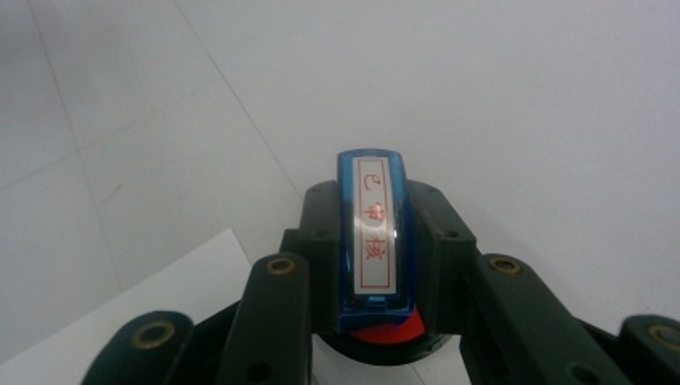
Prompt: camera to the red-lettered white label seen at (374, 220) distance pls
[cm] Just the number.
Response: 8.7

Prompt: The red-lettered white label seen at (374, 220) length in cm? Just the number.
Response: 3.5

